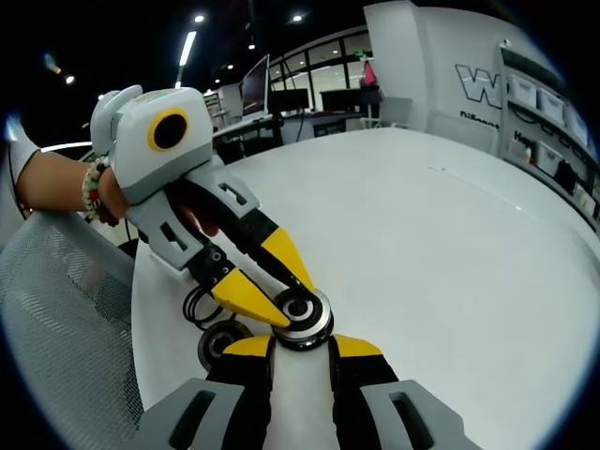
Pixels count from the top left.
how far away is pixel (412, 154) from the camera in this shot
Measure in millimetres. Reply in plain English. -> Looks like 426 mm.
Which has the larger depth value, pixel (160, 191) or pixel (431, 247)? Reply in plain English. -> The farther one is pixel (431, 247).
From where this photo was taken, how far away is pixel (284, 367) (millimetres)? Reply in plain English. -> Close to 110 mm.
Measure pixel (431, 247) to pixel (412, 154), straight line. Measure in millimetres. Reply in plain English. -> It's about 374 mm.
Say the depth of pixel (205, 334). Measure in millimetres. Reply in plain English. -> Estimated at 113 mm.
